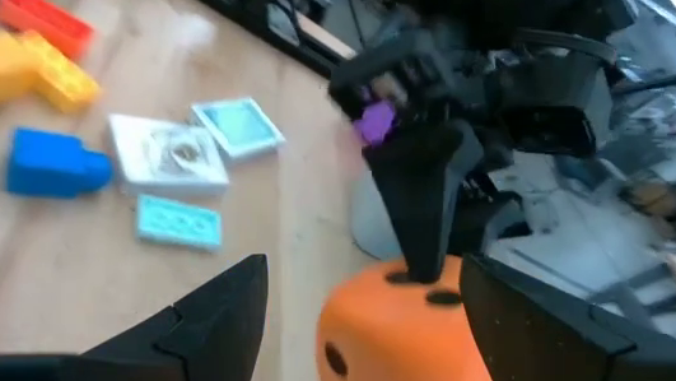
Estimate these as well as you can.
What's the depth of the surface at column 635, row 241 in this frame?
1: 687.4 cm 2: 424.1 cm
2
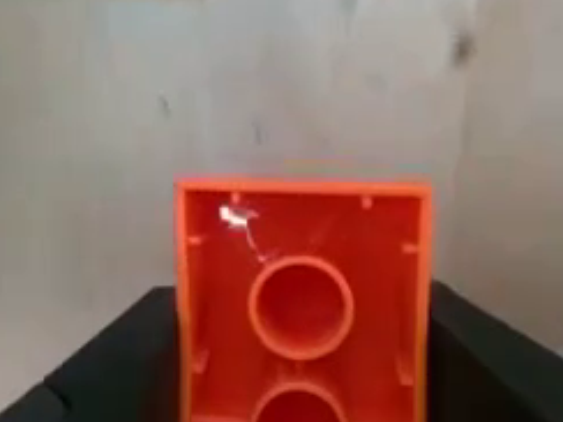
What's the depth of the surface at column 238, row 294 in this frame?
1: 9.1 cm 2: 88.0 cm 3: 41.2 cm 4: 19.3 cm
1
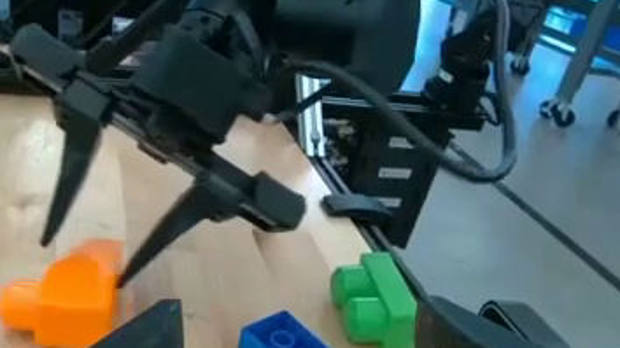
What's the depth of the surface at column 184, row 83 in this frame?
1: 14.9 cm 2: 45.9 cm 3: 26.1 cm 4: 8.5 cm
3
